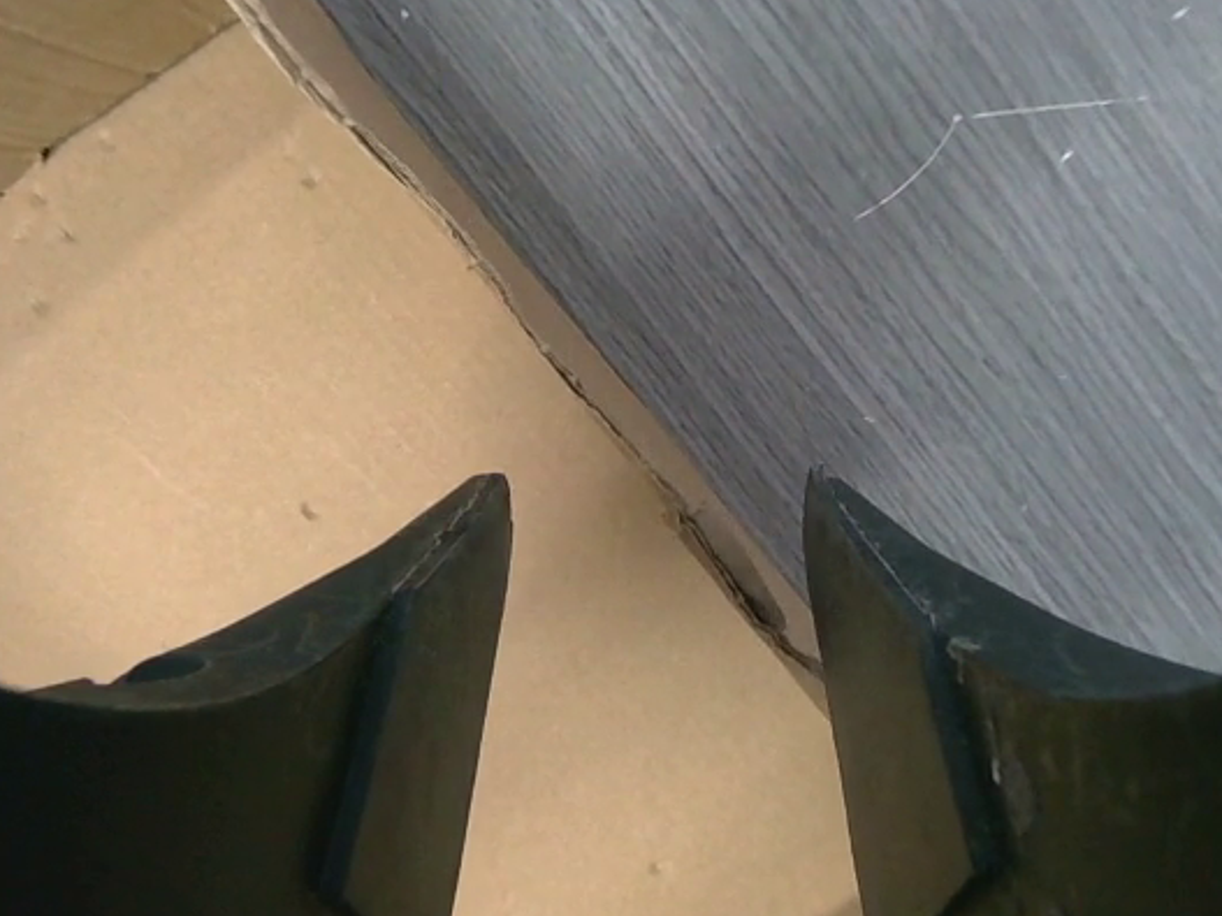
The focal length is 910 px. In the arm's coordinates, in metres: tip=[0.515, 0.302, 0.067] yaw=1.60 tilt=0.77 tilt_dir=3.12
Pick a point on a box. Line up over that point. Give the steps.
Box: pixel (228, 344)
Spot straight below the gripper: (643, 451)
Error right in the picture ~ -0.086 m
Error up in the picture ~ 0.021 m
Picture right, in the arm's axes = (cos(yaw), sin(yaw)) = (cos(1.60), sin(1.60)) = (-0.029, 1.000)
Picture up, in the arm's axes = (-sin(yaw), cos(yaw)) = (-1.000, -0.029)
Move = error right * picture right + error up * picture up = -0.086 * (-0.029, 1.000) + 0.021 * (-1.000, -0.029) = (-0.019, -0.087) m
New position = tip + move = (0.515, 0.302) + (-0.019, -0.087) = (0.496, 0.215) m
Length of the move = sqrt((-0.019)**2 + (-0.087)**2) = 0.089 m
Lined up before the move (within 0.02 m)? 0.089 >= 0.02, so no
